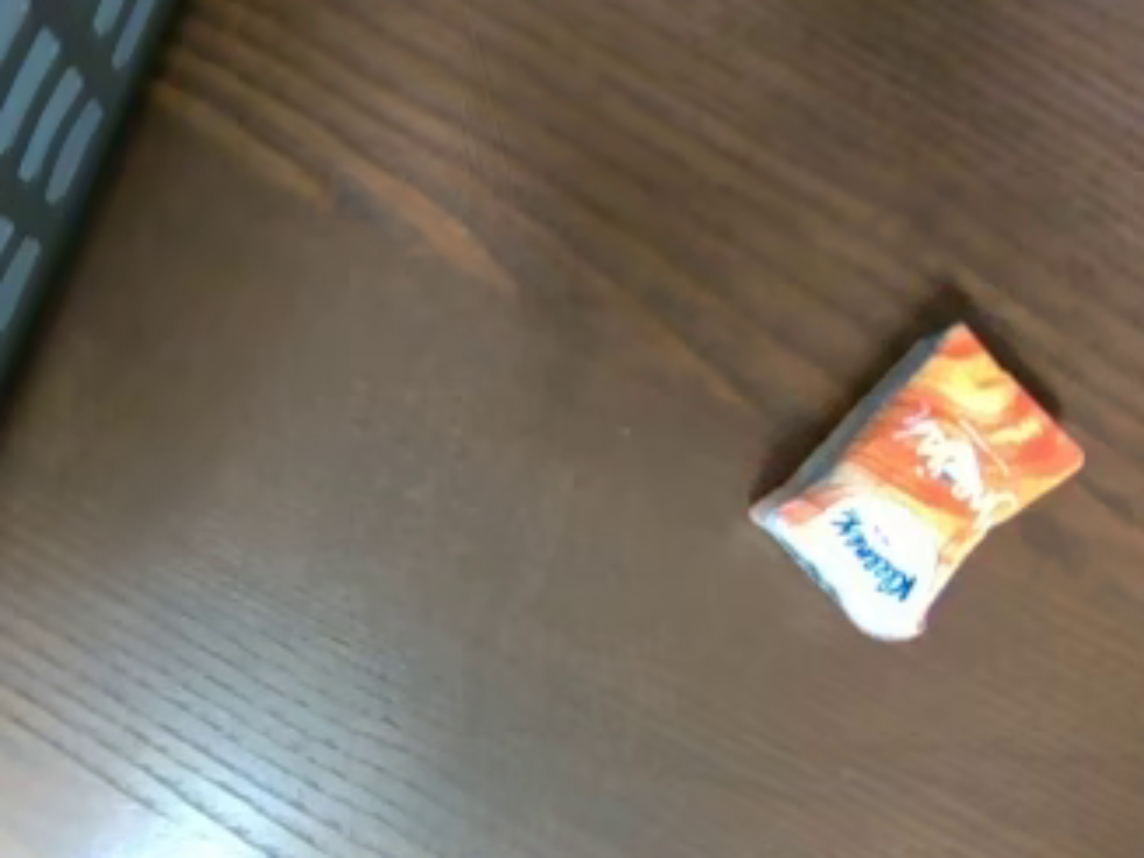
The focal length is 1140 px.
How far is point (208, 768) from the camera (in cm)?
33.8
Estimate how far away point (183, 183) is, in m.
0.328
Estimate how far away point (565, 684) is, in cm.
33.6
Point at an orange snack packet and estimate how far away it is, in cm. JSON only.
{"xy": [946, 453], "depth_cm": 29.8}
